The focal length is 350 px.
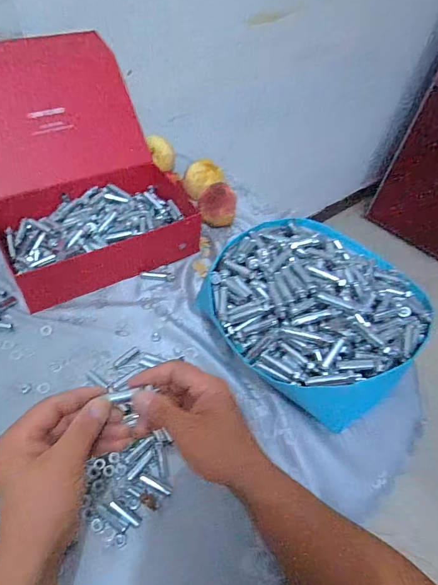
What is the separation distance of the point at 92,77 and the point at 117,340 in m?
0.468

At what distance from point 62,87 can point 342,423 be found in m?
0.685

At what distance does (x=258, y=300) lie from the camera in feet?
1.437

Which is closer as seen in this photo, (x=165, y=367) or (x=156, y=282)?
(x=165, y=367)

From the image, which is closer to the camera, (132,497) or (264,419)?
(132,497)

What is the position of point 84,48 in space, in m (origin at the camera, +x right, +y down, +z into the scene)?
(-0.237, -0.414, 0.669)

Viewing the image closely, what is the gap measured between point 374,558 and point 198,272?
443 millimetres

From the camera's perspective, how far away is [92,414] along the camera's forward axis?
10.66 inches

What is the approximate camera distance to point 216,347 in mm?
508

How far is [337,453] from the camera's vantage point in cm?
41.9

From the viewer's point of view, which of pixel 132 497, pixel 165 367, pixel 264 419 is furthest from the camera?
pixel 264 419

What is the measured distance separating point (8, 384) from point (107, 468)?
0.178 m

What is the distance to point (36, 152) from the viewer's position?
23.61 inches

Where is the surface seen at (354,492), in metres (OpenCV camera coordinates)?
(0.160, 0.237, 0.396)

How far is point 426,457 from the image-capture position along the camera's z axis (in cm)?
46.4

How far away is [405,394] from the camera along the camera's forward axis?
49.6 centimetres

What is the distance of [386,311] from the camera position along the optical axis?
0.460 metres

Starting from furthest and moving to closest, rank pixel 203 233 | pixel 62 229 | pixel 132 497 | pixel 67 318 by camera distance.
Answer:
pixel 203 233 → pixel 62 229 → pixel 67 318 → pixel 132 497

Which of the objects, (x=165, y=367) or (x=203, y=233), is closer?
(x=165, y=367)

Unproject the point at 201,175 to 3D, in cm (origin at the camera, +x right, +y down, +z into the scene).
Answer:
(-3.5, -20.7, 68.7)

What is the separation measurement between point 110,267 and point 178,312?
0.432ft

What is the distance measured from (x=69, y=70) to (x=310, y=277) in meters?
0.546

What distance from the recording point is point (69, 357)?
0.469m
